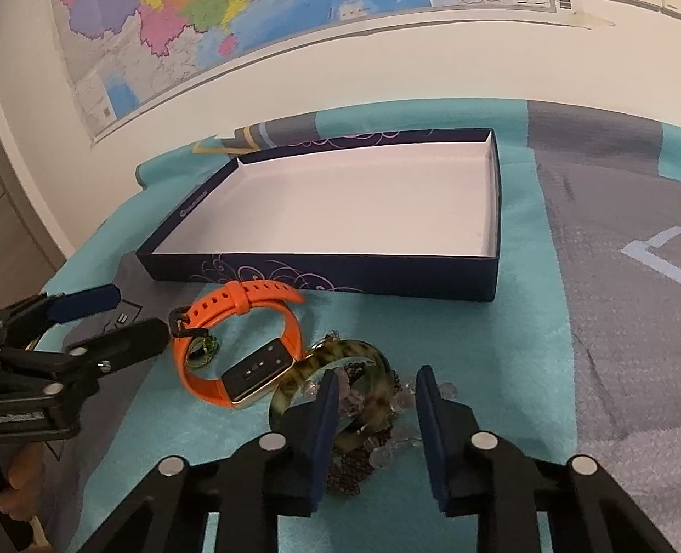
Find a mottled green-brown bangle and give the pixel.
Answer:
[356,355]

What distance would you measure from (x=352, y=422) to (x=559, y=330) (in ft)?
0.368

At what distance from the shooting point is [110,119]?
21.49 inches

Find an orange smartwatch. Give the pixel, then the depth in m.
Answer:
(242, 355), 0.191 m

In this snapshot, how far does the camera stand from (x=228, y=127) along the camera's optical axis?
47.3 cm

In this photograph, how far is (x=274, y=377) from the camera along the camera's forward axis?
0.533 feet

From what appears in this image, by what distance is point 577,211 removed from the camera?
0.661 ft

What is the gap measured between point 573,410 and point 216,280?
0.810 ft

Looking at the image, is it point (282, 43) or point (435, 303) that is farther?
point (282, 43)

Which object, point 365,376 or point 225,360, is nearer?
point 365,376

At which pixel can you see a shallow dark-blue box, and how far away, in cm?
[317, 277], 20.3 cm

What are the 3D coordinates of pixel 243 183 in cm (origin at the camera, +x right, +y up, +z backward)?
(-12.0, 11.4, -39.0)

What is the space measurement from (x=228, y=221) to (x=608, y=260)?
325 millimetres

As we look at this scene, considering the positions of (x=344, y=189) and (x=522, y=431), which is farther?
(x=344, y=189)

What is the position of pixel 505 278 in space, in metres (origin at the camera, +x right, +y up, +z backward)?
(0.095, 0.000, -0.178)

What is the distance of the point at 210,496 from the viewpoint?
0.063 metres

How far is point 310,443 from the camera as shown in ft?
0.258

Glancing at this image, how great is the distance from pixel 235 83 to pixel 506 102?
0.363m

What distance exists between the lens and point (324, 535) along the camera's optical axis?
0.106 m

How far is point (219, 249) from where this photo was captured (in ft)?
0.944
